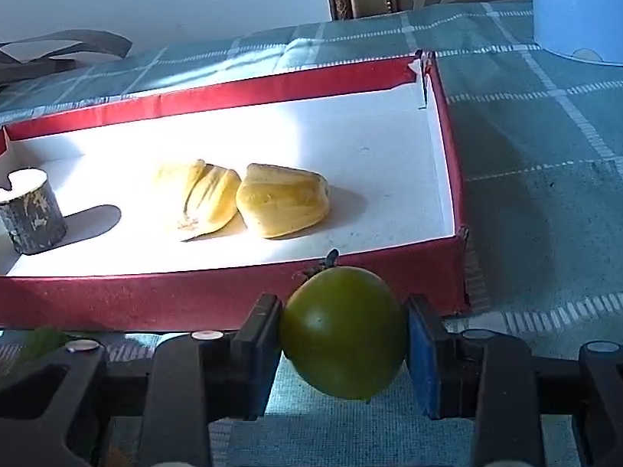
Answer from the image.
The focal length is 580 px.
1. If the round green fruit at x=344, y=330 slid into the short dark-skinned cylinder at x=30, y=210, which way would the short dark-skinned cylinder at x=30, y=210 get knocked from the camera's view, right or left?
left
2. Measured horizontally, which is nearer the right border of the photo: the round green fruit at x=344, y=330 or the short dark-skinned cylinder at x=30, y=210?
the round green fruit
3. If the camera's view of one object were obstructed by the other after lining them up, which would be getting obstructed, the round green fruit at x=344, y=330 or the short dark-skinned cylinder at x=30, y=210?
the short dark-skinned cylinder
